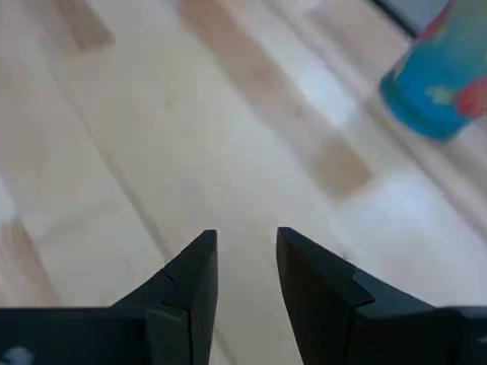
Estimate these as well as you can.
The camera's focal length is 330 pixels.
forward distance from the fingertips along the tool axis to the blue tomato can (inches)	4
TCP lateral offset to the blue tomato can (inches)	right: 5
